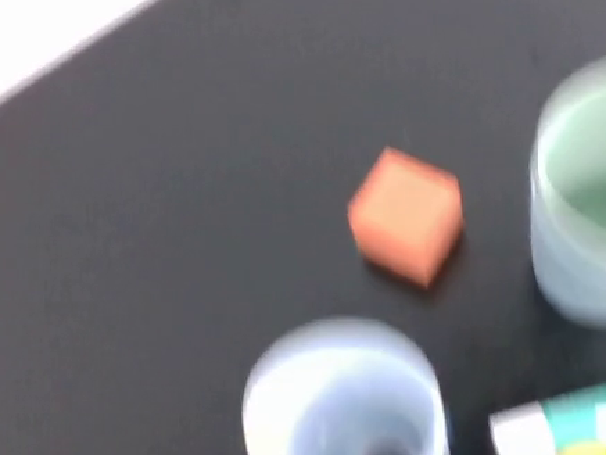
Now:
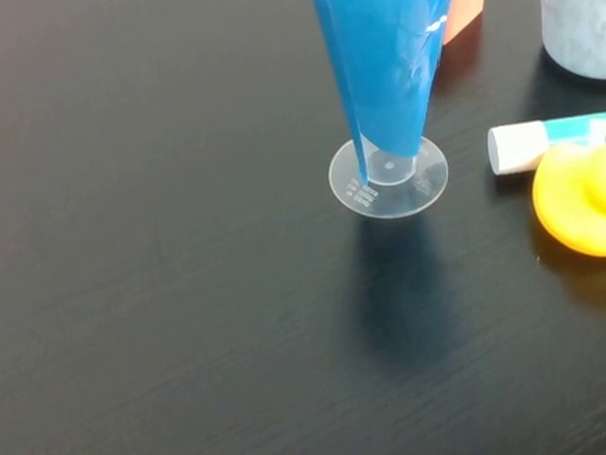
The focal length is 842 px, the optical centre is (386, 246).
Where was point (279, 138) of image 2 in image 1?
hidden
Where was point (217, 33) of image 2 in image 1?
[180, 278]
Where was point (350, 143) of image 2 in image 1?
hidden
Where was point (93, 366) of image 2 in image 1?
out of view
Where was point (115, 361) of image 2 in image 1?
out of view
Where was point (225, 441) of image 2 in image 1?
out of view
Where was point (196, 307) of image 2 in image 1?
out of view
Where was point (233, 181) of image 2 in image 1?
out of view
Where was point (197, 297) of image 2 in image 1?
out of view
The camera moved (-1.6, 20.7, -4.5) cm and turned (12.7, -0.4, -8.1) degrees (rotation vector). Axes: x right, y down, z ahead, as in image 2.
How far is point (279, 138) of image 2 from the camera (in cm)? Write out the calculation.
In image 1: hidden, so can't triangulate
Depth ≈ 39.6 cm
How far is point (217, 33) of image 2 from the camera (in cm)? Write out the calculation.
In image 1: (180, 278)
Lens distortion: small
Corrected for the turn = (180, 278) rotated by (-12.7, 0.4, 8.1) degrees = (164, 438)
Shift in y = 438 − 33 = 405 px
Pixels from centre = 438 − 246 = 192 px
Depth = (focal length × move down − pixels from centre × move ahead) / shift = (842 × 20.7 − 192 × (-4.5)) / 405 = (17429.4 − (-864)) / 405 = 18293.4 / 405 = 45.2 cm
